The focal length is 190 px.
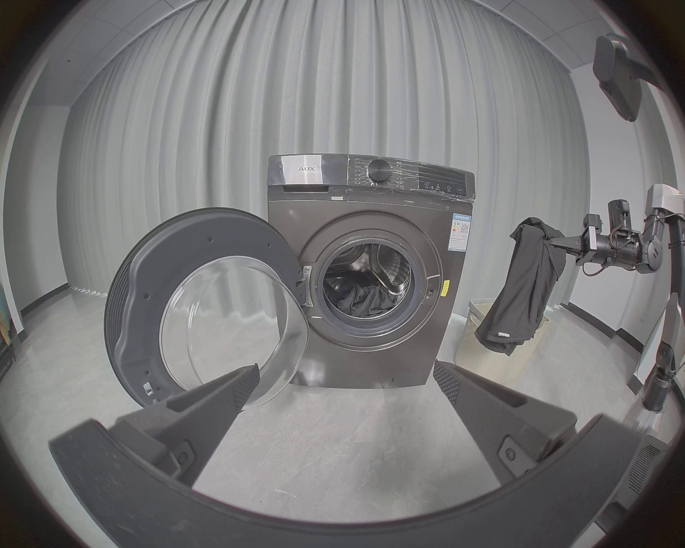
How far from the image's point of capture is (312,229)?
49.2 centimetres

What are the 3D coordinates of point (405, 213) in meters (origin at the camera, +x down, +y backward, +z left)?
(-0.161, -0.471, -0.169)

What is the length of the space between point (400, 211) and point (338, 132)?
0.687 m

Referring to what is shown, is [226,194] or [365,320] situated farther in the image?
[226,194]

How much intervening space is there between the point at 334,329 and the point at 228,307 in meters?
0.891

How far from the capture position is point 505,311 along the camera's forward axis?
301 mm

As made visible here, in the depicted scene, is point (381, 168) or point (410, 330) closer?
point (381, 168)

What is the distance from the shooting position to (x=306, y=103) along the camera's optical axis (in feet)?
2.530

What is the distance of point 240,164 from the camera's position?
2.820 ft

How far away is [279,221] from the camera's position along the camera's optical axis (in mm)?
486

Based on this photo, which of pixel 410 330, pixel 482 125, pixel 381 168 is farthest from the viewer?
pixel 482 125

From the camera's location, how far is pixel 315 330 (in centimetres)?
60.0

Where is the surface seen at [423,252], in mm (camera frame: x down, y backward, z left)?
(-62, -514, -236)

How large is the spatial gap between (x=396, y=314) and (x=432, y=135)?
101.9 cm

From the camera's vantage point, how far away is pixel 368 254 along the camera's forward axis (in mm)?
800

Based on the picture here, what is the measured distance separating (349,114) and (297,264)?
0.952 metres

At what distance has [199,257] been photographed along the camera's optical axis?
0.247 metres

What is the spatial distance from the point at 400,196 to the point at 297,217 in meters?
0.280

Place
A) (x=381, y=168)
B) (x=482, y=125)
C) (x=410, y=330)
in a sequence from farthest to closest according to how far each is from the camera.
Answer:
(x=482, y=125)
(x=410, y=330)
(x=381, y=168)

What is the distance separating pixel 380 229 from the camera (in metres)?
0.498

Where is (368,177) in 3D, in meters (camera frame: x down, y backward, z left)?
(-0.242, -0.438, -0.067)

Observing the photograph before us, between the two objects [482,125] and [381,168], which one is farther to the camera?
[482,125]

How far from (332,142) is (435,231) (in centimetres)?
72.1
